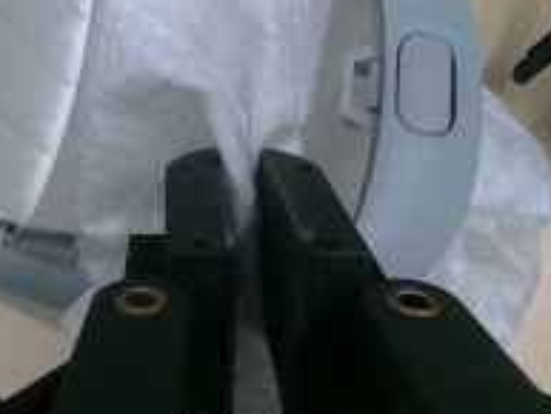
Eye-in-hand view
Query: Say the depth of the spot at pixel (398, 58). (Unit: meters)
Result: 0.229
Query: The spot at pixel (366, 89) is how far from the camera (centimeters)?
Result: 23.6
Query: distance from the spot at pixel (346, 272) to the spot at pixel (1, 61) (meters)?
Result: 0.176
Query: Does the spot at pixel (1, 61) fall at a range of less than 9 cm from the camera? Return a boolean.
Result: False
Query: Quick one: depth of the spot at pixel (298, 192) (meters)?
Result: 0.094
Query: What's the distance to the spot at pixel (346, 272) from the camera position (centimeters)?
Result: 8.0
